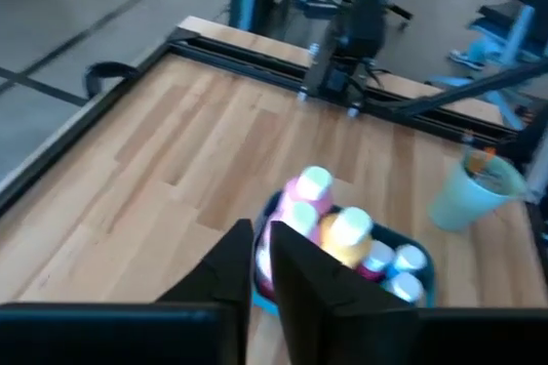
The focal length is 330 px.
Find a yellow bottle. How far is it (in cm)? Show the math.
Pixel: (346, 227)
Edges: (327, 215), (368, 252)
Apparent span = √((368 − 327)² + (252 − 215)²) = 55 px
Actual span ≈ 4.9 cm
Distance = focal length × actual span / apparent span = 330 × 4.9 / 55 = 29.4 cm
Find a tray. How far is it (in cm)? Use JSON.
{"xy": [383, 233], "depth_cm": 39.4}
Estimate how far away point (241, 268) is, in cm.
7.2
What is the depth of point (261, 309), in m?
0.40
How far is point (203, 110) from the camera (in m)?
0.62
